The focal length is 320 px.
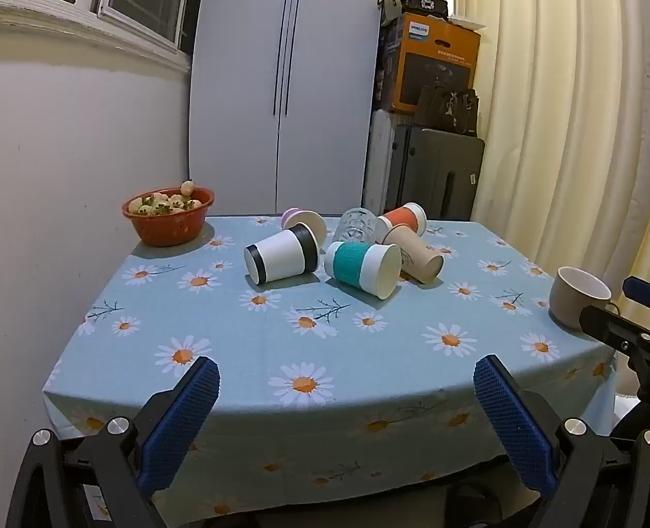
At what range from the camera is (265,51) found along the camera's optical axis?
139.7 centimetres

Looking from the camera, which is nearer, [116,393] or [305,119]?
[116,393]

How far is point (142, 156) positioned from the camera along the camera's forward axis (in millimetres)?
1042

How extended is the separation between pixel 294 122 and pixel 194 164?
59.5 cm

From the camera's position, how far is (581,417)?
36.3 centimetres

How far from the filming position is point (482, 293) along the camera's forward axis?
1.494ft

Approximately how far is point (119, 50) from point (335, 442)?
3.740 feet

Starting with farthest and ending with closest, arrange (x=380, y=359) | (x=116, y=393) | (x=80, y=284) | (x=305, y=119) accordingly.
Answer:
(x=305, y=119) → (x=80, y=284) → (x=380, y=359) → (x=116, y=393)

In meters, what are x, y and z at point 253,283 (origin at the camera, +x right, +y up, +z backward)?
(-0.101, -0.027, -0.445)

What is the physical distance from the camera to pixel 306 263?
0.452 metres

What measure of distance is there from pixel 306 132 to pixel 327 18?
67.4 centimetres

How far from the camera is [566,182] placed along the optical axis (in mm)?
882

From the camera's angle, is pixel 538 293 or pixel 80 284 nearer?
pixel 538 293

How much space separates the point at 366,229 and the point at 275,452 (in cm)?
35.6

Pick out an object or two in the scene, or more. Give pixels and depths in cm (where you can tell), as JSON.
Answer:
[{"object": "brown cup", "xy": [413, 256], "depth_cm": 46.2}, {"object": "suitcase", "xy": [430, 174], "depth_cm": 131.5}, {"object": "teal-sleeved cup", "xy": [363, 268], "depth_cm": 40.8}, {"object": "black-banded white cup", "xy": [281, 256], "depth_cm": 43.1}, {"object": "pink-based cup", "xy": [302, 221]}, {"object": "white wardrobe", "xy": [285, 70], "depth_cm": 146.6}]

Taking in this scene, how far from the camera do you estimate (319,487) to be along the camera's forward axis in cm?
34.2

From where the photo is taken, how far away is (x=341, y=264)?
0.432 m

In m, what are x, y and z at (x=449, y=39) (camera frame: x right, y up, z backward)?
(0.592, 1.123, -1.207)
